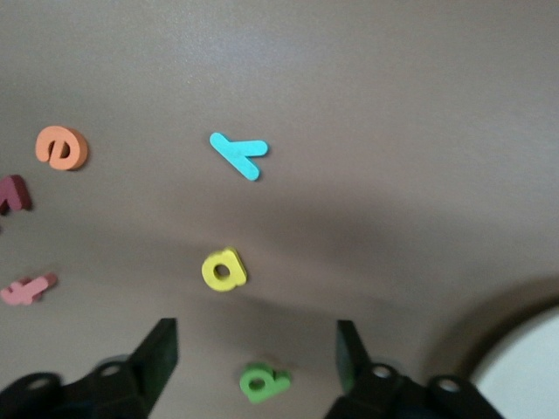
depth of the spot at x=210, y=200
Roughly 21.0 cm.
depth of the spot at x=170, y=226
Roughly 21.4 cm.
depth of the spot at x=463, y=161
Roughly 20.2 cm.
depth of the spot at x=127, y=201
Roughly 21.0 cm.
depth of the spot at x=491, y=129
Roughly 19.7 cm.
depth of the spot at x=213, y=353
Roughly 23.4 cm.
